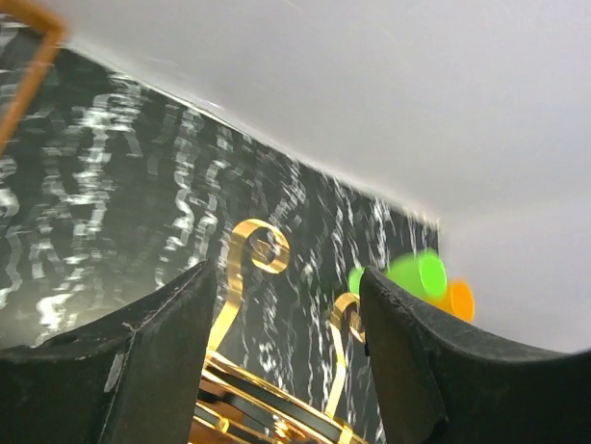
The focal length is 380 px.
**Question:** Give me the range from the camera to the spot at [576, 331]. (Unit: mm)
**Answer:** 761

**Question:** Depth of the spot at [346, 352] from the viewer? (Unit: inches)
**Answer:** 27.9

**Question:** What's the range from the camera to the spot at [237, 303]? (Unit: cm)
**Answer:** 58.6

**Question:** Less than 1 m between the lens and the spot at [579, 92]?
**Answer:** yes

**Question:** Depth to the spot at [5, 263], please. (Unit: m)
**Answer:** 0.409

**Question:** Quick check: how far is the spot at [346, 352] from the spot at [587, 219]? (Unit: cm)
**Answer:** 61.1

